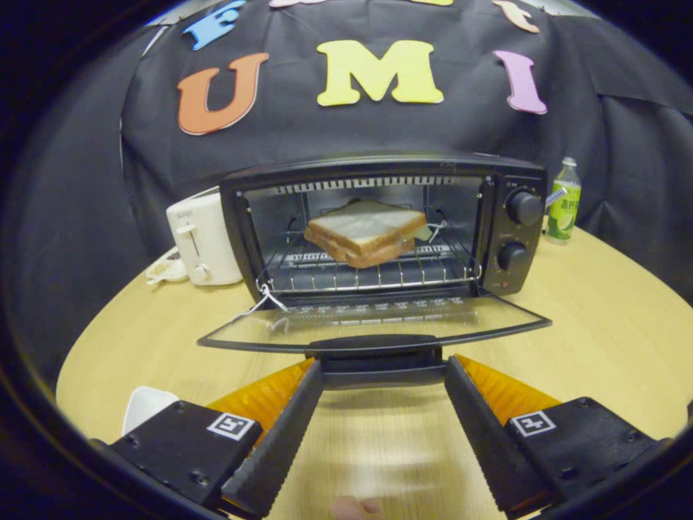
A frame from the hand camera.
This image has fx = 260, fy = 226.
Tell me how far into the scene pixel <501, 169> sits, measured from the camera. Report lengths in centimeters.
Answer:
18.1 cm.
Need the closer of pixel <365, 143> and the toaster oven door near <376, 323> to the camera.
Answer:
The toaster oven door near <376, 323>.
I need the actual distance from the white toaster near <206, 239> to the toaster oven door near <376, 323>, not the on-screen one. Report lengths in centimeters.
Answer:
27.3 cm.
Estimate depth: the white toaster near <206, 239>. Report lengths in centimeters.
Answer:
33.3 cm.
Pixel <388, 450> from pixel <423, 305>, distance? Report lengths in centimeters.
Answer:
19.0 cm.
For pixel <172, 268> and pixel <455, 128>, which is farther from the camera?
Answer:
Pixel <455, 128>.
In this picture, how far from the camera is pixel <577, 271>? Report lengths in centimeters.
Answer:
29.0 cm.
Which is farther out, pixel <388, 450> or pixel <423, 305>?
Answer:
Pixel <423, 305>.
